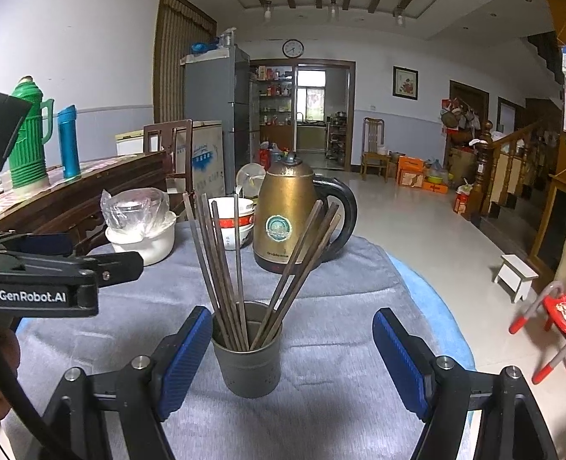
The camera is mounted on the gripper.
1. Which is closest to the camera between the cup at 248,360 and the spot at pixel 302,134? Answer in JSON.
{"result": "cup at 248,360"}
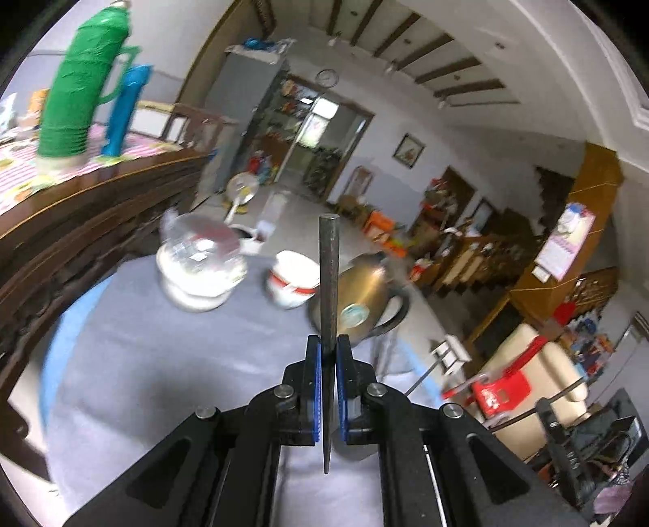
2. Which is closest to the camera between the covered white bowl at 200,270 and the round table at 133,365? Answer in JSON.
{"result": "round table"}
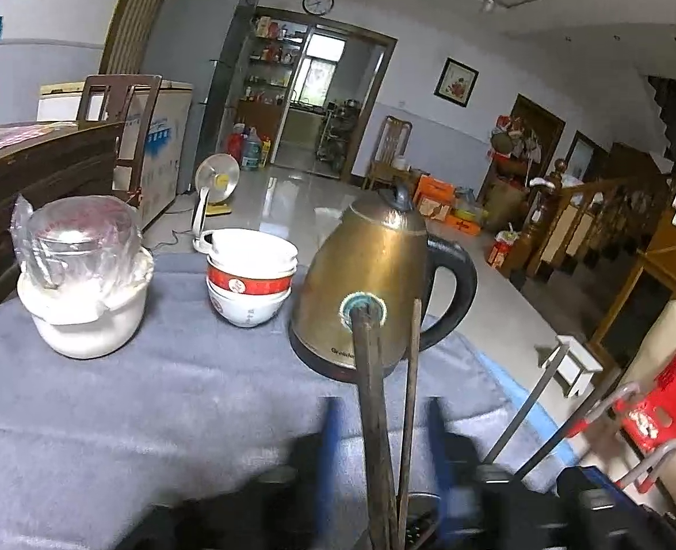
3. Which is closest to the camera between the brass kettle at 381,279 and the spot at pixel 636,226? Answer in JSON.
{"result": "brass kettle at 381,279"}
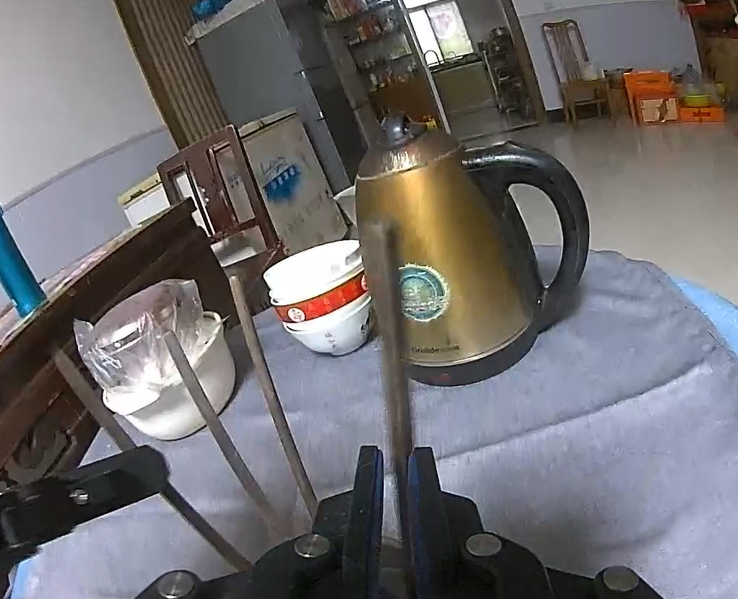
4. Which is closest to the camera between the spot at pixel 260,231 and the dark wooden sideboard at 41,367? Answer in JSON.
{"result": "dark wooden sideboard at 41,367"}
